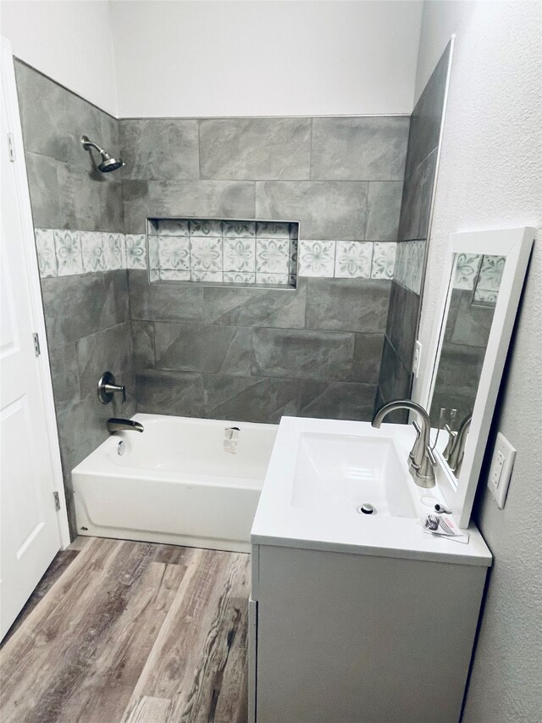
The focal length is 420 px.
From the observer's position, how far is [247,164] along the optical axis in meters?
2.38

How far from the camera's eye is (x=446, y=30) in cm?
156

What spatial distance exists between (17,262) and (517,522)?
1884 mm

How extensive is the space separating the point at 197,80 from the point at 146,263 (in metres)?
1.06

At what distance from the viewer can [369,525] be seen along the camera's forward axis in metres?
1.05

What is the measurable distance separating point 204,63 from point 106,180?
0.84m

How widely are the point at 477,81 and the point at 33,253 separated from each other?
68.1 inches

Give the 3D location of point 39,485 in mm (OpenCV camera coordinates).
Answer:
(-1049, 560, 1891)

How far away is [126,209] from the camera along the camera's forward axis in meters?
2.57

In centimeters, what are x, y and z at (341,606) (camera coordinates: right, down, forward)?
(18, 61, 104)

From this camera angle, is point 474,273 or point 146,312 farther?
point 146,312

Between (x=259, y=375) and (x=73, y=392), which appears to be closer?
(x=73, y=392)

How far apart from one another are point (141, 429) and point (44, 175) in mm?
1402

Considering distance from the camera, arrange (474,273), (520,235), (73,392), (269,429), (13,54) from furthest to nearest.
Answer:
1. (269,429)
2. (73,392)
3. (13,54)
4. (474,273)
5. (520,235)

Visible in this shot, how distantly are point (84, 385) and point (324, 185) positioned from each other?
171 cm

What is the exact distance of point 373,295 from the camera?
2.47 metres

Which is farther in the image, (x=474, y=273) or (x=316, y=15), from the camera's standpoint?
(x=316, y=15)

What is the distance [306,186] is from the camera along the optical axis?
2365 millimetres

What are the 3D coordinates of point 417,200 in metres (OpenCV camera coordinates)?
(0.67, -0.73, 1.90)

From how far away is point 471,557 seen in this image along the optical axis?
0.95 meters

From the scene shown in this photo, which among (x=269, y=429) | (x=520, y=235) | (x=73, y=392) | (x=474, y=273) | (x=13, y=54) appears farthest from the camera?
(x=269, y=429)

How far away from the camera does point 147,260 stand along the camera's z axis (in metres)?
2.63

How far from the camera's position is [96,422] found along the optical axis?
237 cm
